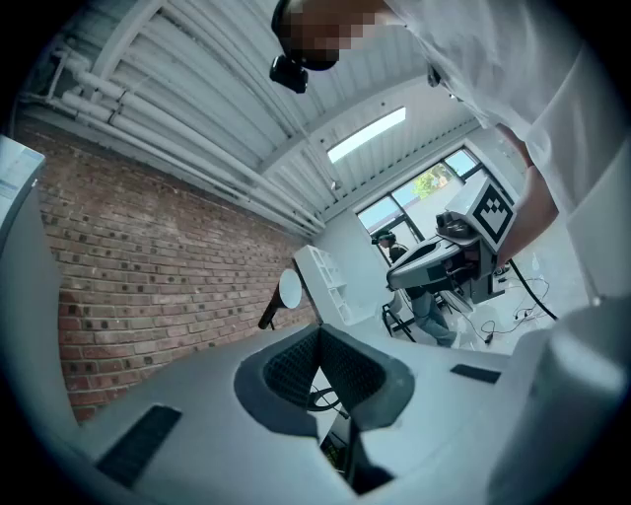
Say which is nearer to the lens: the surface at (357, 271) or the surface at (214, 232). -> surface at (214, 232)
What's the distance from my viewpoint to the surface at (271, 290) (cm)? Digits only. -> 139
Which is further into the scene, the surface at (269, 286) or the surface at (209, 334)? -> surface at (269, 286)
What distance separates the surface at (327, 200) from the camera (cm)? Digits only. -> 314
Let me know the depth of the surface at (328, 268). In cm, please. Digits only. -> 230
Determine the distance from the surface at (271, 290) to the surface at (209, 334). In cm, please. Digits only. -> 74
